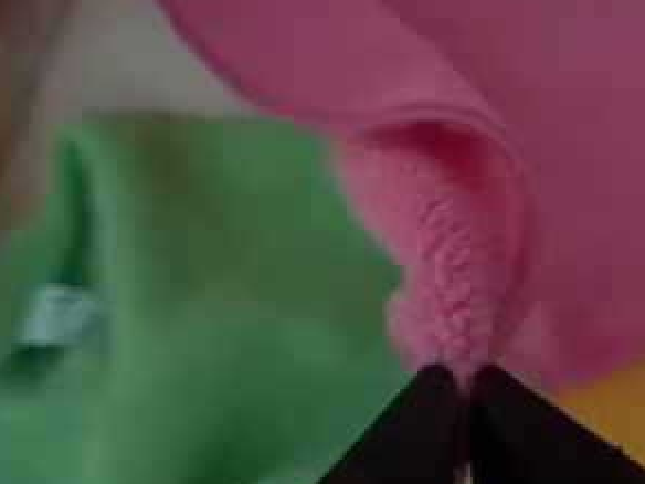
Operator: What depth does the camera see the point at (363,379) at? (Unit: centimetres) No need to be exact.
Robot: 20 cm
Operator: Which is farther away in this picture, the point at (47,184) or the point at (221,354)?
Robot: the point at (47,184)
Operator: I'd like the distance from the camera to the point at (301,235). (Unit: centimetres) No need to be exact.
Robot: 21 cm
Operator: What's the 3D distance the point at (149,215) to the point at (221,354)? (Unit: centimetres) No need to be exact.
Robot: 5 cm
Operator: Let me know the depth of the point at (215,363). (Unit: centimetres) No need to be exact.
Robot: 21 cm
